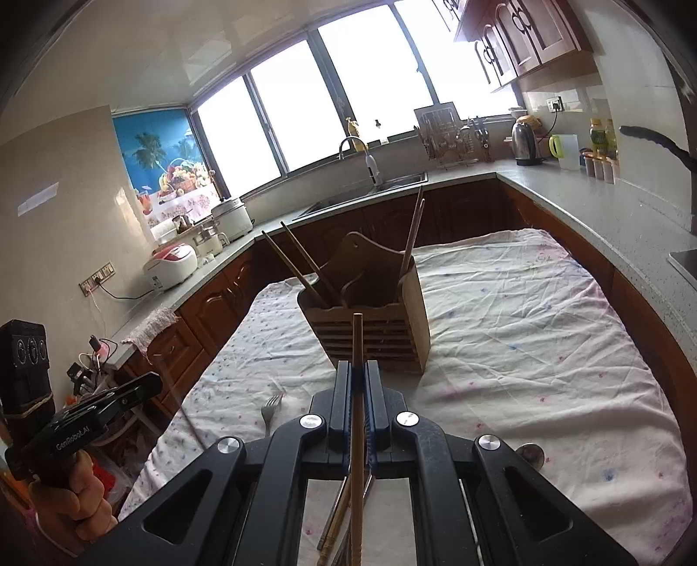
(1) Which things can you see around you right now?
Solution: I can see a slatted utensil holder, chopsticks, a fork, a cloth-covered table, a rice cooker, a kettle, a sink, cabinets and windows.
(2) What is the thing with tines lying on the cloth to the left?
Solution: A metal fork.
(3) At what distance from the camera does the wooden chopstick @ (358,340) appear?
Solution: around 5.5 inches
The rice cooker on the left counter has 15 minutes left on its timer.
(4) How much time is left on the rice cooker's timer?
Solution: The rice cooker has 15 minutes left.
(5) From this vantage point, how far off is pixel (493,222)?
Solution: around 46.6 inches
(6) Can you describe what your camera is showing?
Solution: My gripper is holding a thin stick over a table with a patterned white cloth and a brown utensil holder, in a kitchen with a curved counter and bright windows, while a hand holds another device at the left.
